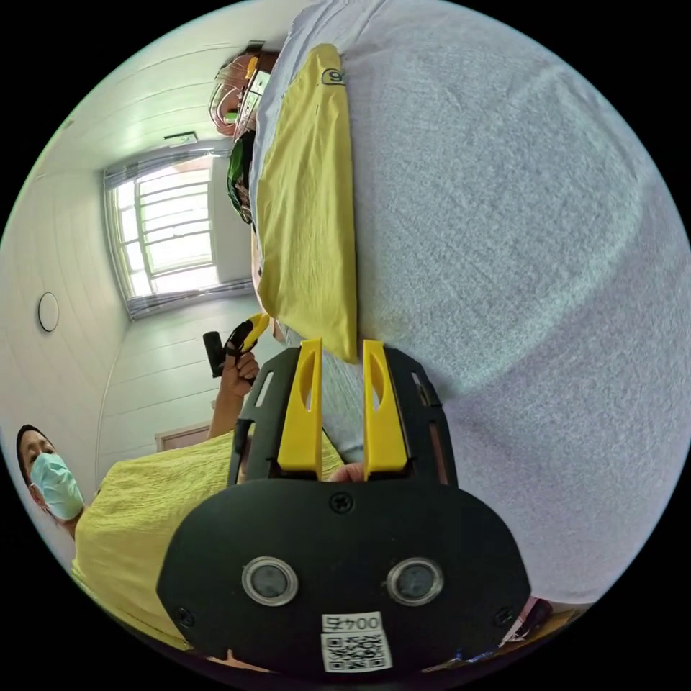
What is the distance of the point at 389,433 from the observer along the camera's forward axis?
0.07 metres

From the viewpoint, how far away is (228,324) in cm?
324.1

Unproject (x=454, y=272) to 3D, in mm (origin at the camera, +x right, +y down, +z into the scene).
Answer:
(66, -48, 108)

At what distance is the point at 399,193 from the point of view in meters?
0.12

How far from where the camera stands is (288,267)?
13.20 inches

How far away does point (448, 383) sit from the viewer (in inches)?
5.11

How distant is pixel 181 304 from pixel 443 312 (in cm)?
469.6

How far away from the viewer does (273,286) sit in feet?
1.36

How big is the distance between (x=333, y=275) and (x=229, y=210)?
13.015ft

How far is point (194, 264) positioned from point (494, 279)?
4.54 meters

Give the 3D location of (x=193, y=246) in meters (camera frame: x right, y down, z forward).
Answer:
(-2.885, -1.954, 2.805)

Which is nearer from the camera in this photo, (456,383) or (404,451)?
(404,451)

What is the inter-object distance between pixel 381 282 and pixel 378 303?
20mm

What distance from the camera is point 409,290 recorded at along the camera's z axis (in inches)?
5.71

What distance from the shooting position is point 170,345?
2.58 m

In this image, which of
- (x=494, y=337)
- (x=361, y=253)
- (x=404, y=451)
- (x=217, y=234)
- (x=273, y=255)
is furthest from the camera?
(x=217, y=234)

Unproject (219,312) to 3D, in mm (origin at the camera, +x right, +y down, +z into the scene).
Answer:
(-2476, -761, 3412)

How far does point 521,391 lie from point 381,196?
6.85 inches

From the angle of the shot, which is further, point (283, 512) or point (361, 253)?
point (361, 253)

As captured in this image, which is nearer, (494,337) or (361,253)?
(494,337)

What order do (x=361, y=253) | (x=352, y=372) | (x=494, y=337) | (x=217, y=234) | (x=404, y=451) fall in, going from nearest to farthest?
(x=404, y=451) < (x=494, y=337) < (x=361, y=253) < (x=352, y=372) < (x=217, y=234)

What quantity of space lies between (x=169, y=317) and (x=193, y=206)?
6.897 ft

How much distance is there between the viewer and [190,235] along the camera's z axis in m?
2.65
